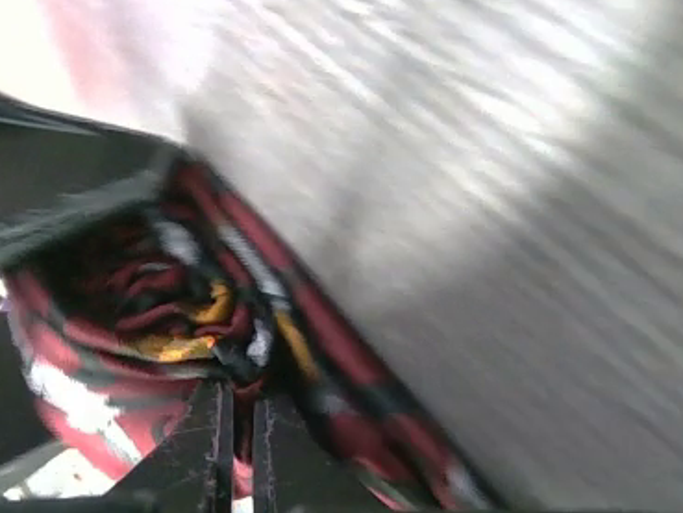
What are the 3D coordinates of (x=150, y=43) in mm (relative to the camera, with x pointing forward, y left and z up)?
(140, 37, 41)

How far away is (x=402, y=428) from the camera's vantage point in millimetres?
120

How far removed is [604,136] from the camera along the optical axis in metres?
0.066

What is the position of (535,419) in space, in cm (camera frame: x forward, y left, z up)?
(9.5, -2.5, -2.1)

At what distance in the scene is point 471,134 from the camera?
0.080 meters

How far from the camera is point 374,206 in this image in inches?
4.04

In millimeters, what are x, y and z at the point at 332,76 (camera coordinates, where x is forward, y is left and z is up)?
(95, 1, 23)

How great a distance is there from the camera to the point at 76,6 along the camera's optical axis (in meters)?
0.165

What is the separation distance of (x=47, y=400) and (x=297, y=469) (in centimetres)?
7.7

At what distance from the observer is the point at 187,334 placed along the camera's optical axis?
0.445 feet

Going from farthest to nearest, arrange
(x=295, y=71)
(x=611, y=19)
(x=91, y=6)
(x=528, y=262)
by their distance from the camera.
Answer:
(x=91, y=6)
(x=295, y=71)
(x=528, y=262)
(x=611, y=19)

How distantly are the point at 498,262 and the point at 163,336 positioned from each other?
0.239ft

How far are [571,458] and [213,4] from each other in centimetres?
8.2

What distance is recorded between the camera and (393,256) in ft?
0.344

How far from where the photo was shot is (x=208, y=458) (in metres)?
0.096

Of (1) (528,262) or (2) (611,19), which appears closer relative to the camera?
(2) (611,19)

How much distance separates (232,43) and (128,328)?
0.057 meters

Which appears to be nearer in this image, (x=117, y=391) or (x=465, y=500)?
(x=465, y=500)

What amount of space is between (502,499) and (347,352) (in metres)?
0.034

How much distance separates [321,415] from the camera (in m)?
0.130

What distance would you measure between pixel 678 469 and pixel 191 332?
0.086 meters

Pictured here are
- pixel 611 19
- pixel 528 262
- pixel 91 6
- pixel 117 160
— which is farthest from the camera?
pixel 91 6

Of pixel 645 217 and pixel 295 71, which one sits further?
pixel 295 71
